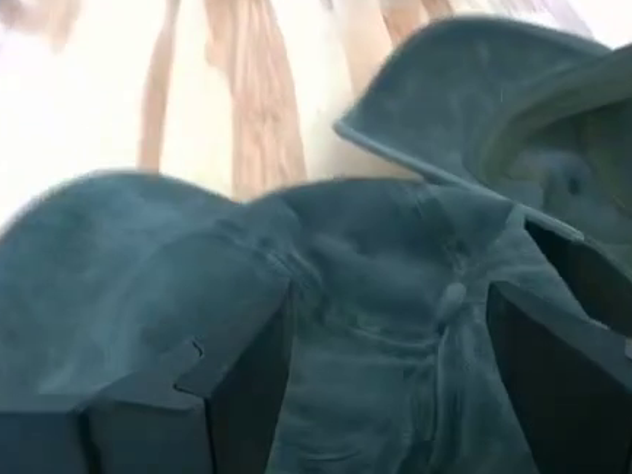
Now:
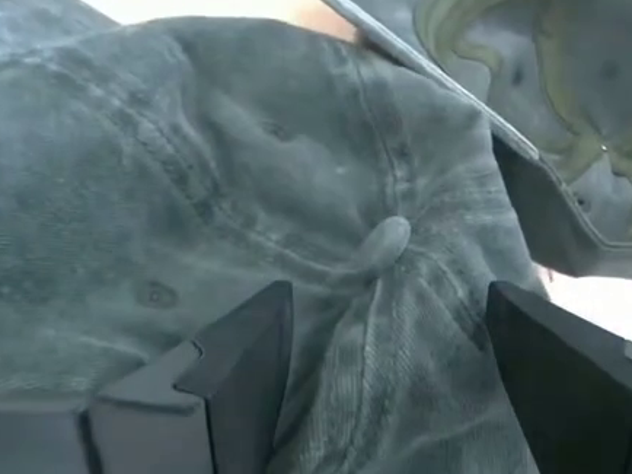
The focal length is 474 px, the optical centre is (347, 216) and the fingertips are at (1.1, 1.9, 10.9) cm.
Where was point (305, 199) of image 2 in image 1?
[390, 298]
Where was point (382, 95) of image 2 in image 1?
[436, 209]
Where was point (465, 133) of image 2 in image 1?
[505, 222]
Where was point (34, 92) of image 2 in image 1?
[203, 249]
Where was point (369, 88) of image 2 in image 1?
[425, 206]
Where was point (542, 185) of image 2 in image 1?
[595, 260]
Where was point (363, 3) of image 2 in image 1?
[420, 156]
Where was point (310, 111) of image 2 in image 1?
[385, 232]
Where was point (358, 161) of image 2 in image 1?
[428, 261]
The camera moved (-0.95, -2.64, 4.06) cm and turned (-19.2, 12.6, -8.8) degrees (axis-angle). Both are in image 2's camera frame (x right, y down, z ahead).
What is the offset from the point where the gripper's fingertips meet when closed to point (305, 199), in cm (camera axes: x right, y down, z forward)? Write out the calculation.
In image 1: (390, 298)
Lens distortion: small
Corrected for the turn = (390, 298) rotated by (19.2, -12.6, 8.8) degrees = (284, 135)
Disparity in y = 135 − 199 = -64 px
Pixels from centre = 135 − 216 = -81 px
Depth = (focal length × move down − pixels from centre × move ahead) ÷ disparity = (474 × (-2.64) − (-81) × 4.06) ÷ (-64) = (-1251.36 − (-328.86)) ÷ (-64) = -922.5 ÷ (-64) = 14.4 cm
Right of the camera = (x − centre x) × depth ÷ focal length = (305 − 347) × 14.4 ÷ 474 = -1.3 cm
Down from the camera = (y − centre y) × depth ÷ focal length = (199 − 216) × 14.4 ÷ 474 = -0.5 cm
Offset = (right, down, depth) − fingertips = (-1.3, -0.5, 14.4) − (1.1, 1.9, 10.9) = (-2.4, -2.4, 3.5) cm
Between the fingers? no
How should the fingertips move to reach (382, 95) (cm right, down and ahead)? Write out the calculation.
In image 1: (436, 209)
Lens distortion: small
Corrected for the turn = (436, 209) rotated by (19.2, -12.6, 8.8) degrees = (345, 51)
Disparity in y = 51 − 95 = -44 px
Pixels from centre = 51 − 216 = -165 px
Depth = (focal length × move down − pixels from centre × move ahead) ÷ disparity = (474 × (-2.64) − (-165) × 4.06) ÷ (-44) = (-1251.36 − (-669.9)) ÷ (-44) = -581.46 ÷ (-44) = 13.2 cm
Right of the camera = (x − centre x) × depth ÷ focal length = (382 − 347) × 13.2 ÷ 474 = 1.0 cm
Down from the camera = (y − centre y) × depth ÷ focal length = (95 − 216) × 13.2 ÷ 474 = -3.4 cm
Offset = (right, down, depth) − fingertips = (1.0, -3.4, 13.2) − (1.1, 1.9, 10.9) = (-0.1, -5.3, 2.3) cm
Between the fingers? no
